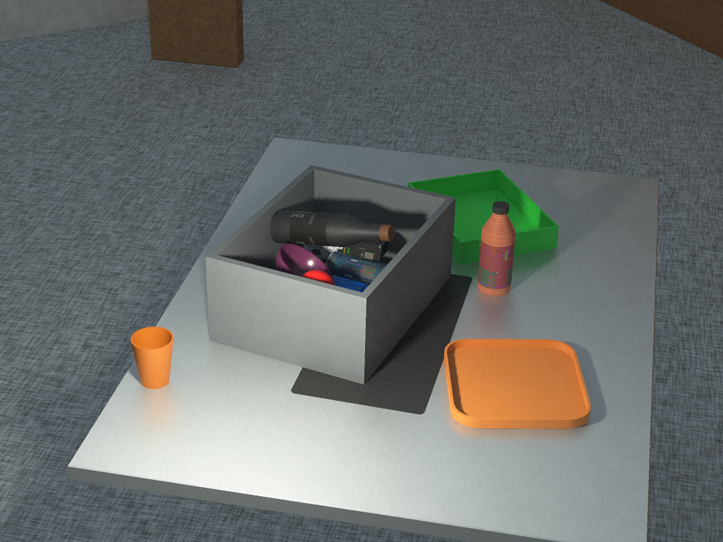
Tell me the distance from the viewpoint to the bottle at 497,252. Tell me briefly. That's 2.48 metres.
What is the distance between the tray at 515,384 and the bottle at 497,252, measured point to point? Tell me briefly. Close to 0.31 metres.
Measure pixel 207,200 to pixel 548,365, straight line. Tell me briefly. approx 2.15 metres
Determine whether the tray at 515,384 is positioned at a distance of less than 1 metre from the camera. no
So how far away from us is the cup at 153,356 in this picture? Tell me briefly. That's 2.21 metres.
How far do you reckon the cup at 153,356 is from pixel 522,265? Tell me briefly. Just about 0.80 metres.
Estimate how far from the lens pixel 328,341 is. Tell me briefly. The depth is 2.26 metres.
Where along the depth axis is pixel 522,265, counting from the camera? Tell me briefly. Close to 2.63 metres.
